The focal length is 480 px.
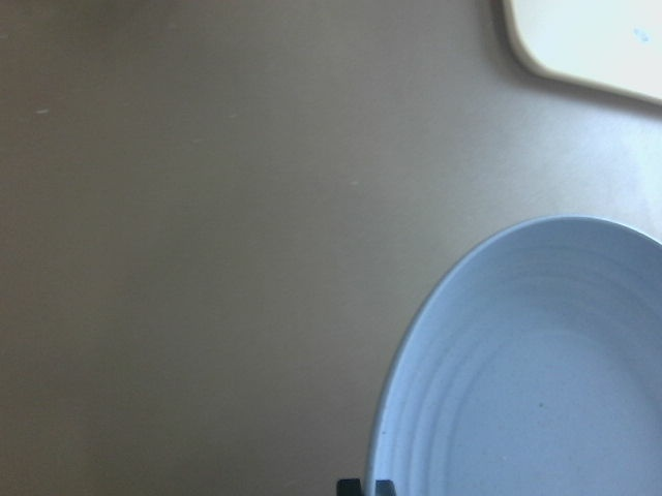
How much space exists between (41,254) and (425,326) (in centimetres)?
16.6

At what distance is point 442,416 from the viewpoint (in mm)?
178

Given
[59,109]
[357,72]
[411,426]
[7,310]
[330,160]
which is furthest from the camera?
[357,72]

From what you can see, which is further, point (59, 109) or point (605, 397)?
point (59, 109)

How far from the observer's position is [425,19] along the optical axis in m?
0.35

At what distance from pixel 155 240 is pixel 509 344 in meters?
0.17

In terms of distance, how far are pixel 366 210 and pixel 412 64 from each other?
120 millimetres

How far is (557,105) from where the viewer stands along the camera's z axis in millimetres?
404

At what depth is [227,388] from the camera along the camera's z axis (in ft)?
0.76

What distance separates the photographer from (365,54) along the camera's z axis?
320 mm

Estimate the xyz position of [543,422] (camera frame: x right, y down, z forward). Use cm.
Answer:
(8.5, 6.8, 19.2)

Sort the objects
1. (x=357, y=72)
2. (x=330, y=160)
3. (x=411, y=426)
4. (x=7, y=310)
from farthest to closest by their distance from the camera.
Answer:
(x=357, y=72) > (x=330, y=160) > (x=7, y=310) > (x=411, y=426)

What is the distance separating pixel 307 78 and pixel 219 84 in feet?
0.18

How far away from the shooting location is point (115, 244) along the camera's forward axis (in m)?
0.22

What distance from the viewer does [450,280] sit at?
0.17m

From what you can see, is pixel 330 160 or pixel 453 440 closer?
pixel 453 440

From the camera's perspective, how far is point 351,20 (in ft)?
1.05

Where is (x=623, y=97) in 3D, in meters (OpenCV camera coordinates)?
(0.276, -0.145, 0.454)

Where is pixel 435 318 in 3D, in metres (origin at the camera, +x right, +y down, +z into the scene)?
(0.037, 0.024, 0.170)

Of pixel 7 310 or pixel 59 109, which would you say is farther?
pixel 59 109

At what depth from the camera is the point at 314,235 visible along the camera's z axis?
10.74 inches

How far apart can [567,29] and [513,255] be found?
1.138 ft

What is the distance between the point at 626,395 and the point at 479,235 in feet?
0.48
